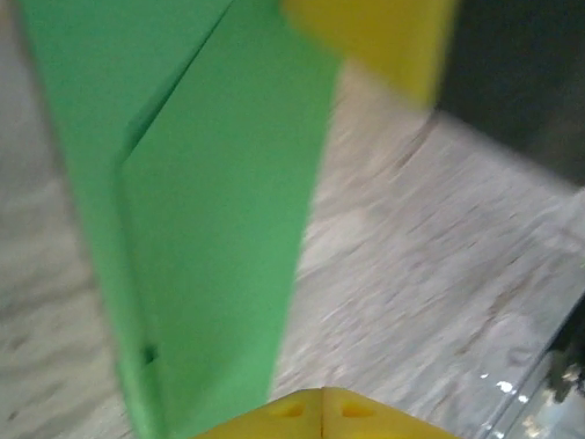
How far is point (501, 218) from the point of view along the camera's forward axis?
0.648 ft

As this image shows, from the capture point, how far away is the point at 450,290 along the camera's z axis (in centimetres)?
18.3

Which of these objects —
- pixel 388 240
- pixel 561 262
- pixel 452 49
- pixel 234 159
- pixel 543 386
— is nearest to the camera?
pixel 452 49

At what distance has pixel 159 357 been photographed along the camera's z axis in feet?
0.326

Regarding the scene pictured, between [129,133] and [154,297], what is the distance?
3.4 centimetres

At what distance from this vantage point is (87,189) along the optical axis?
8.1 cm

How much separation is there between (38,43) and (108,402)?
6.9cm

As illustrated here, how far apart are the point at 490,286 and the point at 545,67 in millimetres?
160

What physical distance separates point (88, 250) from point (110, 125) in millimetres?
23

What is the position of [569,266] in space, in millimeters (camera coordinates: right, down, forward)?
(182, 31, 288)

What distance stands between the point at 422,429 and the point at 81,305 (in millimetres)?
64

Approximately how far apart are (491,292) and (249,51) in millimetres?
172

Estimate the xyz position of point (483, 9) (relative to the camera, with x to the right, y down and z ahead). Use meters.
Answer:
(0.029, -0.032, 0.069)

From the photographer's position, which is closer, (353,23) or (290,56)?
(353,23)

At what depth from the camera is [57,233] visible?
80 mm

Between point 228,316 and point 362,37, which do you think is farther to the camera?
point 228,316

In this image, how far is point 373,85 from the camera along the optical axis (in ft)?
0.403

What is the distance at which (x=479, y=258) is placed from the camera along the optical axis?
19.3cm

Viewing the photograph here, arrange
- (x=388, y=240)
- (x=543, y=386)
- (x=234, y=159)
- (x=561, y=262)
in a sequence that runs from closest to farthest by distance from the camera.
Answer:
(x=234, y=159), (x=388, y=240), (x=561, y=262), (x=543, y=386)

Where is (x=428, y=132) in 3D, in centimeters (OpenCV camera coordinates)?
(4.3, -2.8, 14.5)

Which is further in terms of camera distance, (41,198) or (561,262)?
(561,262)

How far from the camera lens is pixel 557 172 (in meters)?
0.079

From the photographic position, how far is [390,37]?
7.7 cm
